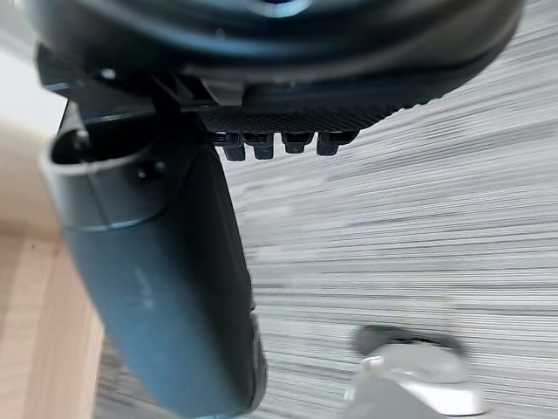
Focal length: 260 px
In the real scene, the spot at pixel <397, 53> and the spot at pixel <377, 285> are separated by 565mm, point to point.
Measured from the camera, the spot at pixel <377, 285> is 552mm away.
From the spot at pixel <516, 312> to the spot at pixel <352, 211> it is 339mm.
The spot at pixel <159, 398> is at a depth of 68mm.
